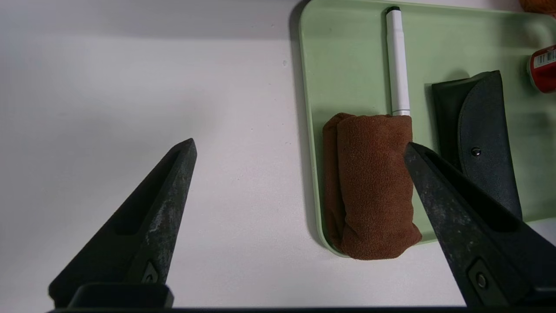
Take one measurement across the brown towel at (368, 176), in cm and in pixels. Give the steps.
Real size ≈ 12.4 cm
Opposite edges: (363, 116), (376, 259)
Size in the image = √((376 - 363)² + (259 - 116)²) = 144 px
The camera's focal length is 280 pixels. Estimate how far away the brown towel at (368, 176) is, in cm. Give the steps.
Distance = focal length × real size / size in the image = 280 × 12.4 / 144 = 24.1 cm
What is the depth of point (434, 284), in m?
0.313
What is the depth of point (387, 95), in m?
0.311
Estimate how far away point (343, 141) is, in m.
0.252
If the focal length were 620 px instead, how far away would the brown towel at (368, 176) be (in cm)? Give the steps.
Distance = focal length × real size / size in the image = 620 × 12.4 / 144 = 53.4 cm
